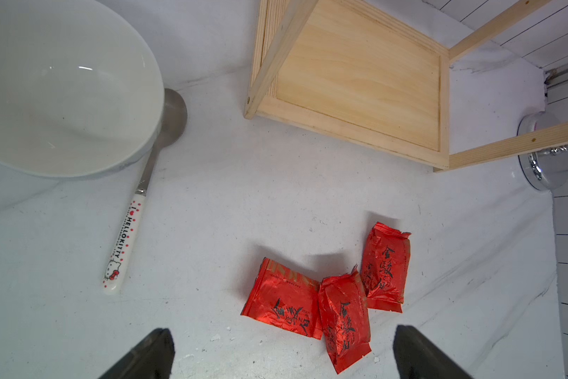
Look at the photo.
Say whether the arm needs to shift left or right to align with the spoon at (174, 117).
Left.
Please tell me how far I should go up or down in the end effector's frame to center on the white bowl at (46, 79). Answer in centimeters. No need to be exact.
Up: 8 centimeters.
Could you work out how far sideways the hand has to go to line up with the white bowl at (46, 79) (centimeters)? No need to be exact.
Left: 18 centimeters.
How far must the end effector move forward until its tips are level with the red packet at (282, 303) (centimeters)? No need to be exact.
11 centimeters.
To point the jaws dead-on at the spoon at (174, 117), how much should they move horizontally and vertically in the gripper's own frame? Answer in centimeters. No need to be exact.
It's 9 centimeters left and 5 centimeters up.
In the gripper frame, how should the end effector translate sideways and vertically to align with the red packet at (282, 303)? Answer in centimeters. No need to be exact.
Right: 1 centimeter, down: 10 centimeters.
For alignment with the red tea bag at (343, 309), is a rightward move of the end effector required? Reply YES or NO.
YES.
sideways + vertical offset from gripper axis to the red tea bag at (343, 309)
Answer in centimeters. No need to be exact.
Right: 7 centimeters, down: 12 centimeters.
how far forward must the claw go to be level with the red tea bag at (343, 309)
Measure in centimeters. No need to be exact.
11 centimeters.
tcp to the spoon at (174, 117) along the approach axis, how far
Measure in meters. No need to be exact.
0.17 meters.
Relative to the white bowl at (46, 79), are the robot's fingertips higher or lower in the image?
In the image, the robot's fingertips appear lower than the white bowl at (46, 79).
